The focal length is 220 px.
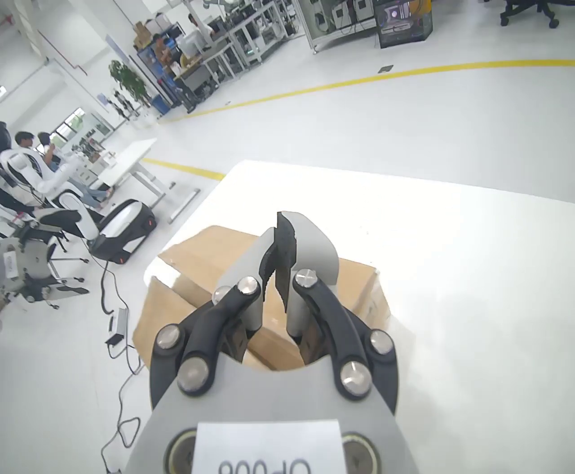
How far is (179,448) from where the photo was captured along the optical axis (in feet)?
0.145

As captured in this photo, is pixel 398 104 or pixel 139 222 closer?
pixel 398 104

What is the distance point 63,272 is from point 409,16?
16.178 feet

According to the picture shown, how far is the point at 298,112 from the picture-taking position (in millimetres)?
2198

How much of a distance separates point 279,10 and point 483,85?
14.511 feet

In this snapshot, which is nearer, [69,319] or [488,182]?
[488,182]

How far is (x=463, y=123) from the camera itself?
1.174 meters

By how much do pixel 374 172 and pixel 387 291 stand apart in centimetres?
113.2

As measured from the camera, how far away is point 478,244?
1.034 ft

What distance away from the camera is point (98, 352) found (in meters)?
1.569

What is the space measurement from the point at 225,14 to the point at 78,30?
316.8cm

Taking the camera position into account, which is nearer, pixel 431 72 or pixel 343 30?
pixel 431 72

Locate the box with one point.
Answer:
(201,255)

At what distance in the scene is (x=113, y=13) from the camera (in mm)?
3899

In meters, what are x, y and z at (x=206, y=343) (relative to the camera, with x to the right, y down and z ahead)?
(-0.021, 0.034, 0.064)

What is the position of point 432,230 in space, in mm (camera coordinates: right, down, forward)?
(272, 1, 364)

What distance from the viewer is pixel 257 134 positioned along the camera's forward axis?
7.684 feet

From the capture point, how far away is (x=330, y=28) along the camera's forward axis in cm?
266.6
